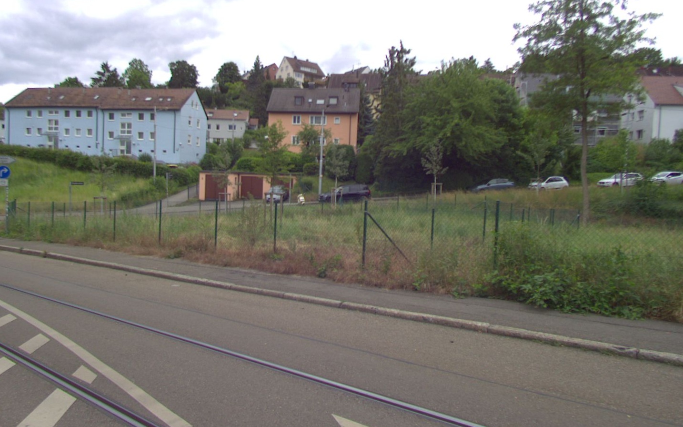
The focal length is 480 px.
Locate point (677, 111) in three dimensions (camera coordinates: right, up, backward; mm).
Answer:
(45973, 13754, -70605)

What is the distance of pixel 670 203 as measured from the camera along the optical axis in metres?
33.4

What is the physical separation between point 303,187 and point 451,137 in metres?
14.2

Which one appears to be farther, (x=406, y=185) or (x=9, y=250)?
(x=406, y=185)

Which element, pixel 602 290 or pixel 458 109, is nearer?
pixel 602 290

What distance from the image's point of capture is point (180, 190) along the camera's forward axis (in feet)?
178

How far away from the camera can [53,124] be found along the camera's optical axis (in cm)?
6911

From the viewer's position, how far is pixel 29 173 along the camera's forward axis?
5088 cm

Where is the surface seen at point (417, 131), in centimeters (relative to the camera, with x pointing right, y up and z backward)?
(693, 734, -4456)

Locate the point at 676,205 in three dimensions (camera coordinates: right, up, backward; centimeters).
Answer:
(2113, 55, -3277)

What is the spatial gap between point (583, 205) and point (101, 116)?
63287 millimetres

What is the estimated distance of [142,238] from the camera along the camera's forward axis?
1433cm

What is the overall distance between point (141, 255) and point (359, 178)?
36.7 metres

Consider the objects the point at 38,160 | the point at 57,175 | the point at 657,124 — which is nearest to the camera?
the point at 57,175

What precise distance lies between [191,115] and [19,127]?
2777 centimetres

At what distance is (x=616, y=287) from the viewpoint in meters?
7.08

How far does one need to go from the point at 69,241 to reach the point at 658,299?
16.8 meters

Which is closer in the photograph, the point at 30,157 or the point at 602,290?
the point at 602,290

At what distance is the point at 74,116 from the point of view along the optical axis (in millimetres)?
68650

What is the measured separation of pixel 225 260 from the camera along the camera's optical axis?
1116 centimetres

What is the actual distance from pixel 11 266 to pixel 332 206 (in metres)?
23.0

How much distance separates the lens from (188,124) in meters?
69.1

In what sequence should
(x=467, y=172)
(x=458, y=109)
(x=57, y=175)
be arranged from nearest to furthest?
(x=458, y=109), (x=467, y=172), (x=57, y=175)
